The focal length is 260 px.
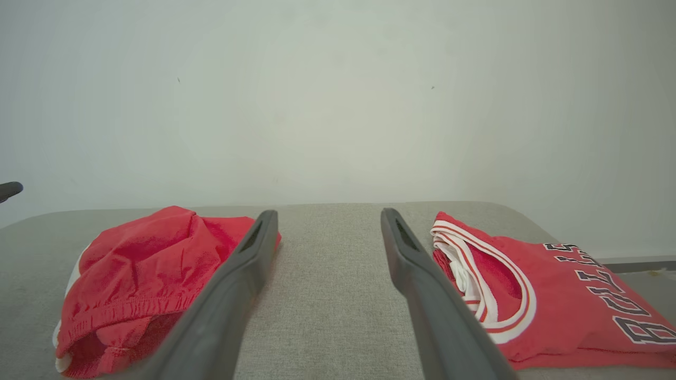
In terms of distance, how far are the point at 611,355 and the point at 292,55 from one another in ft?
2.135

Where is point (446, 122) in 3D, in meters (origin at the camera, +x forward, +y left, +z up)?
(0.587, -0.249, 0.197)

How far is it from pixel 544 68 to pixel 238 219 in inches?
26.87

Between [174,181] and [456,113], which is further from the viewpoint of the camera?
[174,181]

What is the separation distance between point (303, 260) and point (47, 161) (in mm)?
834

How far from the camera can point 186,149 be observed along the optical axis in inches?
24.96

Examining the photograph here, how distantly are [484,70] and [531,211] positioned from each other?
1.267 ft

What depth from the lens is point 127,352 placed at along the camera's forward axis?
194mm

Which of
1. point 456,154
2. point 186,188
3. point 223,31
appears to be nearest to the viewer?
point 223,31

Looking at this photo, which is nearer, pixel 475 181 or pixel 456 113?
pixel 456 113

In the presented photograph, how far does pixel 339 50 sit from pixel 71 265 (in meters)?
0.586

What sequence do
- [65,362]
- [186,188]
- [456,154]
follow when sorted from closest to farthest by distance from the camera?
[65,362]
[456,154]
[186,188]

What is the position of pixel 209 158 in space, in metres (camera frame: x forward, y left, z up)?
(0.642, 0.320, 0.126)

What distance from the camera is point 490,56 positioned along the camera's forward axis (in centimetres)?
53.0

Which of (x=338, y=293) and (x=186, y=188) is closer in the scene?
(x=338, y=293)

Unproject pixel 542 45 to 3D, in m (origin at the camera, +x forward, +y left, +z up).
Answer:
(0.516, -0.428, 0.341)

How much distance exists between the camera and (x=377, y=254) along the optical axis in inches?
13.12

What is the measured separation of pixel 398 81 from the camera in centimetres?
55.6

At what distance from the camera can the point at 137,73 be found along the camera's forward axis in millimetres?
565

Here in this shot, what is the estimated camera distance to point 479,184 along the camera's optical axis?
0.646 meters

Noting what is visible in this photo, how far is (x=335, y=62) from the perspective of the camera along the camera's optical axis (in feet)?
1.791

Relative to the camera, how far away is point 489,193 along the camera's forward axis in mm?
654

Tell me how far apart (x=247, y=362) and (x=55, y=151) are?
2.775 feet
